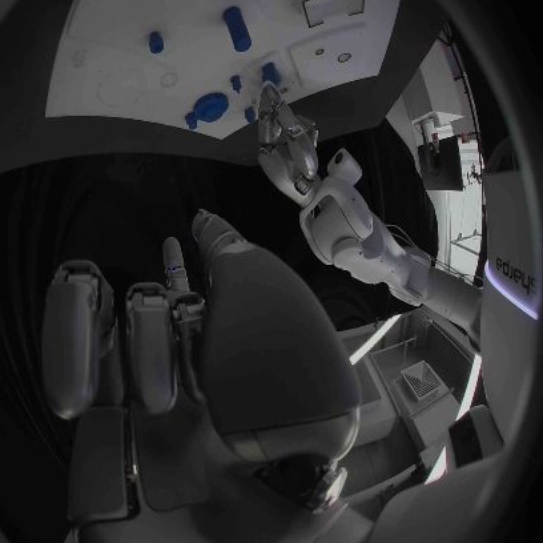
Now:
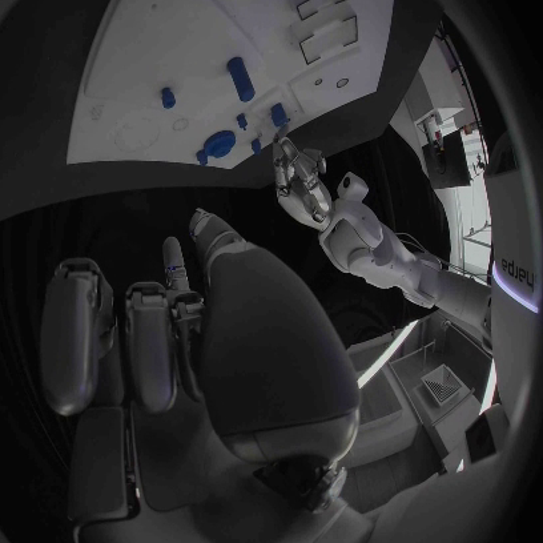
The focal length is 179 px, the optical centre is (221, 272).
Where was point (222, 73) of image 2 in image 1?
[218, 23]
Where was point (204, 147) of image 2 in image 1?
[194, 108]
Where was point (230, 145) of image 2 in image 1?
[222, 110]
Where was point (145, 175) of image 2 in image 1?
[130, 136]
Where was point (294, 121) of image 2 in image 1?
[291, 93]
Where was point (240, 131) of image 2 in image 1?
[233, 94]
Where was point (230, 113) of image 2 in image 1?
[224, 73]
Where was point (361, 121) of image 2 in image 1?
[359, 106]
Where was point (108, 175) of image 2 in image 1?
[90, 133]
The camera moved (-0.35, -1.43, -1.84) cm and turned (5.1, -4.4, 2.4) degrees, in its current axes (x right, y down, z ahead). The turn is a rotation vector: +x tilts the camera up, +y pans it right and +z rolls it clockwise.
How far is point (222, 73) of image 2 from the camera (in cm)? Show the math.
Same point in image 1: (218, 23)
Lens distortion: too large to triangulate
Estimated depth ≈ 13.9 cm
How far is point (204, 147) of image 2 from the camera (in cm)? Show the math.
Same point in image 1: (194, 108)
Lens distortion: too large to triangulate
Estimated depth ≈ 29.1 cm
